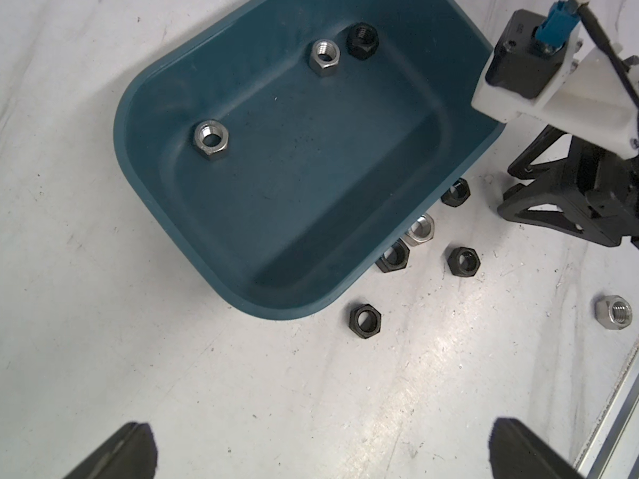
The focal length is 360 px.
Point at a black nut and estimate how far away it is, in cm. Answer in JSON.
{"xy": [363, 37], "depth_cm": 30.0}
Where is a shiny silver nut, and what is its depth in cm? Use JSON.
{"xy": [210, 139], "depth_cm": 26.5}
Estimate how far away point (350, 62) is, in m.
0.298
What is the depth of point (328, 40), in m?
0.295
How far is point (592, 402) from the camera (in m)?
0.293
